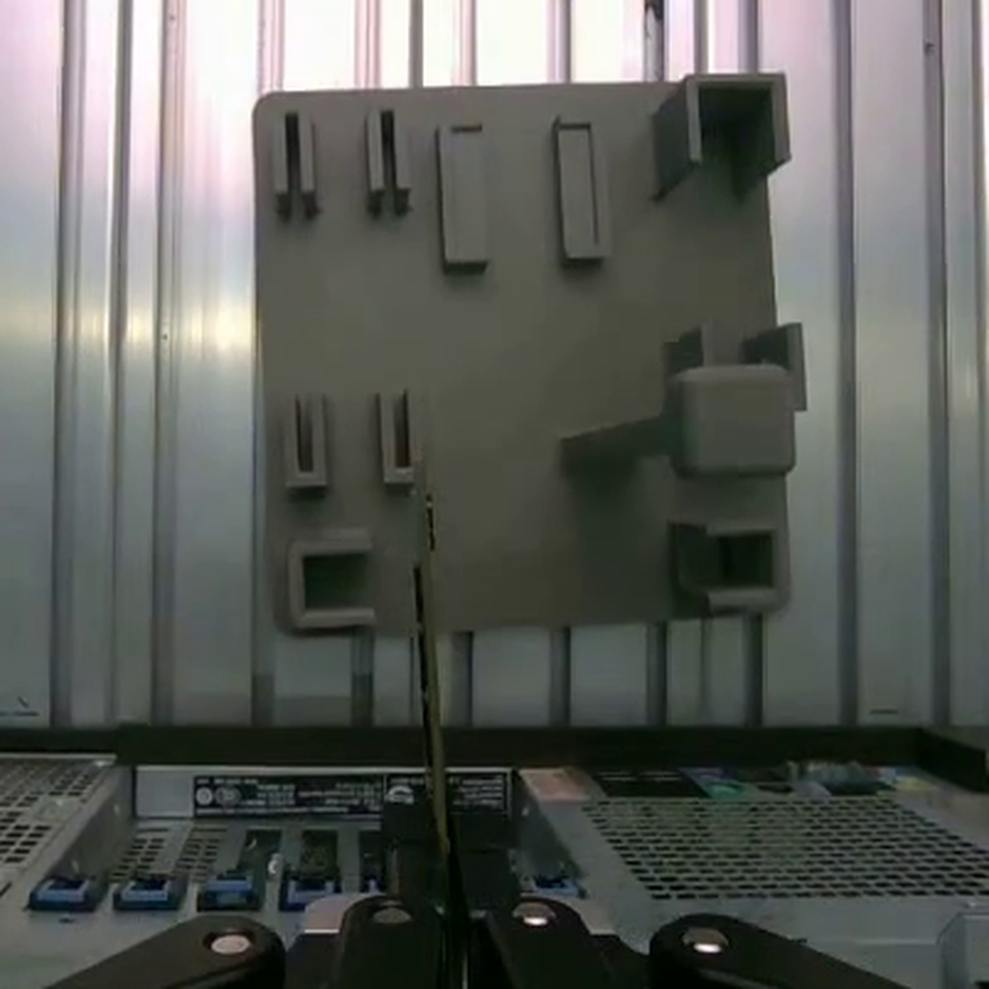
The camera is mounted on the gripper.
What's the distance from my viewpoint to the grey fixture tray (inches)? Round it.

15 in.

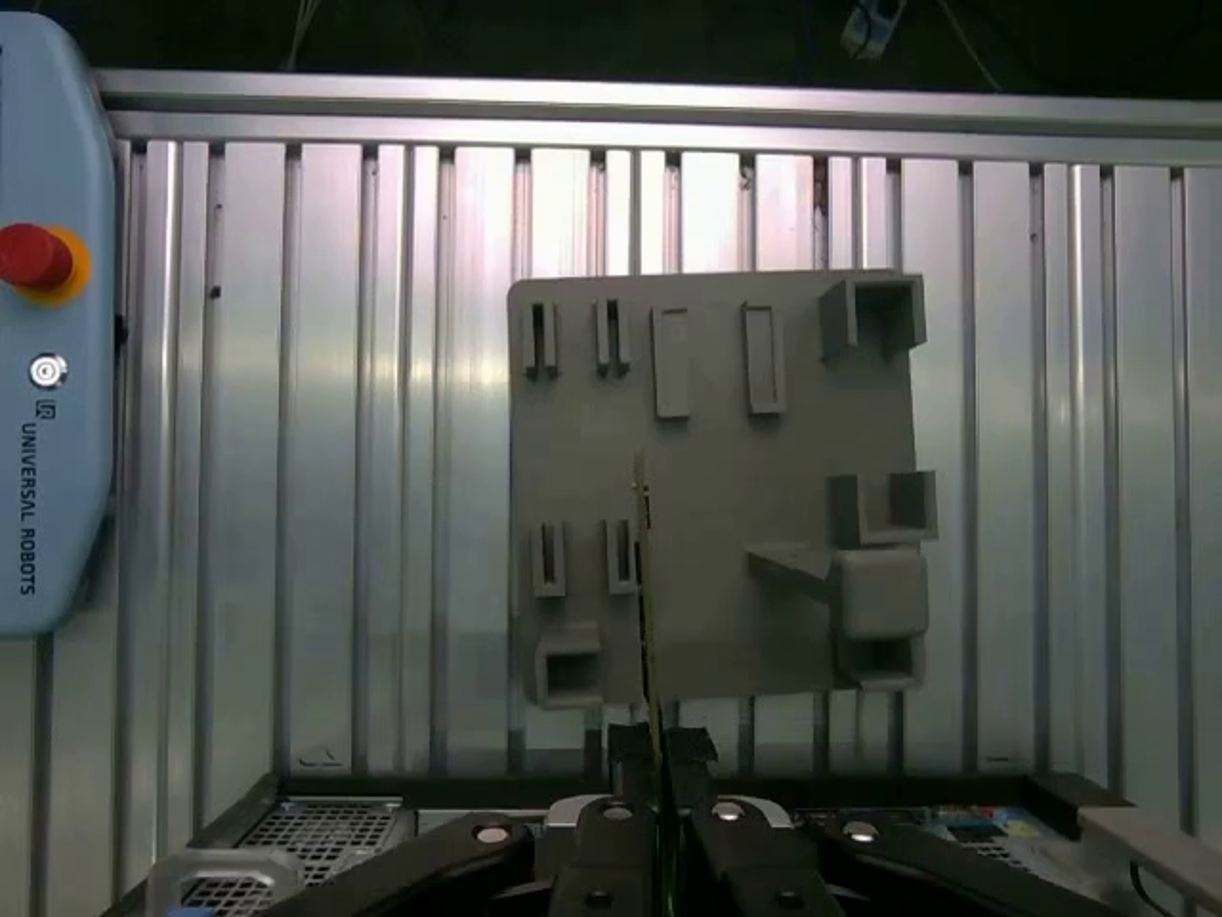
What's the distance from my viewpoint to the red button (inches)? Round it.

13 in.

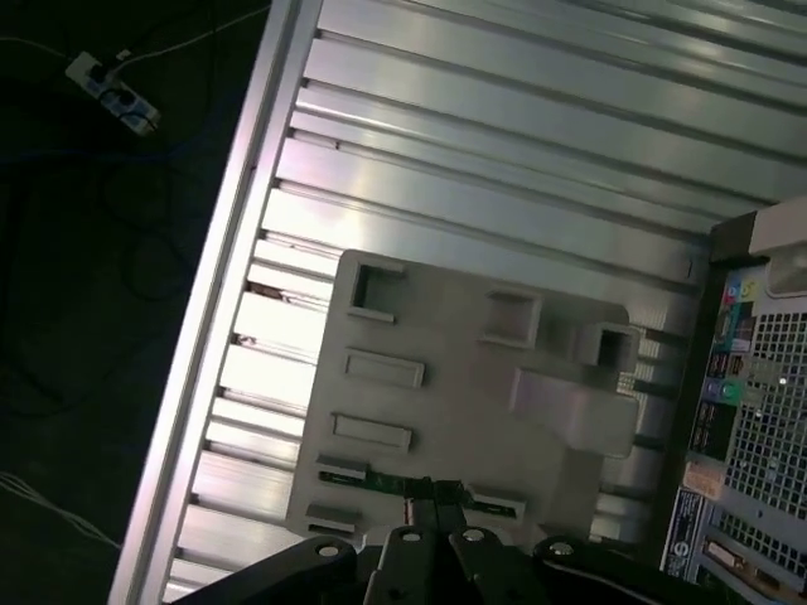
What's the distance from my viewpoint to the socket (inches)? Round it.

46 in.

